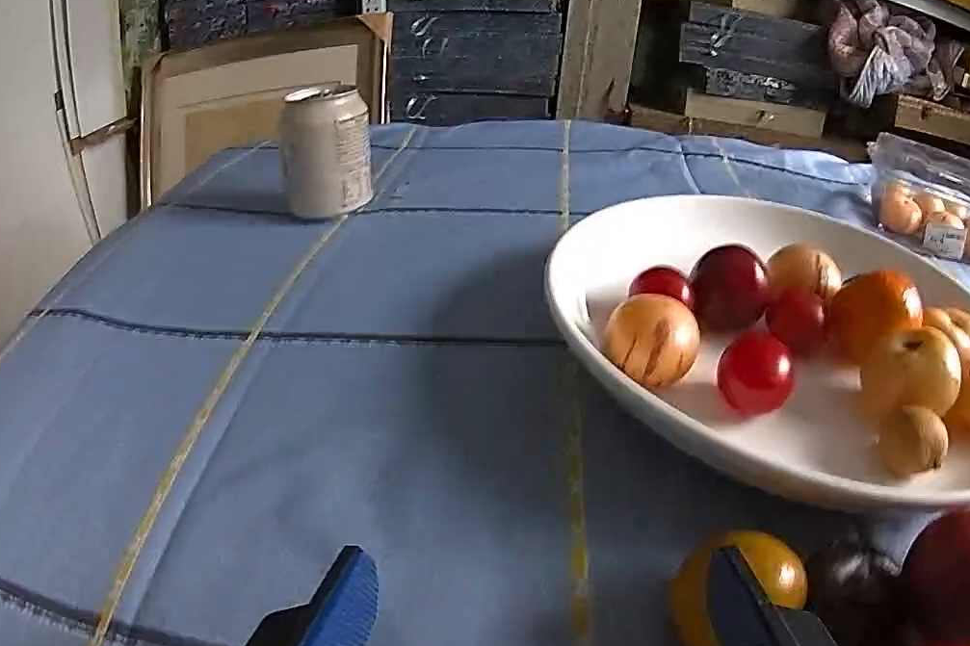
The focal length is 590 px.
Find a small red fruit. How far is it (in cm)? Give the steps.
Pixel: (757, 361)
Opposite edges: (755, 331), (755, 414)
Apparent size = 414 - 331 = 83 px
True size ~ 3.2 cm
Depth = focal length * true size / apparent size = 590 * 3.2 / 83 = 22.7 cm
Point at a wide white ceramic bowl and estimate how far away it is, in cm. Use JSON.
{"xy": [757, 452], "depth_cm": 17.1}
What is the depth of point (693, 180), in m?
0.483
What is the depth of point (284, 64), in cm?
106.2
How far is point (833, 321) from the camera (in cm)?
25.9
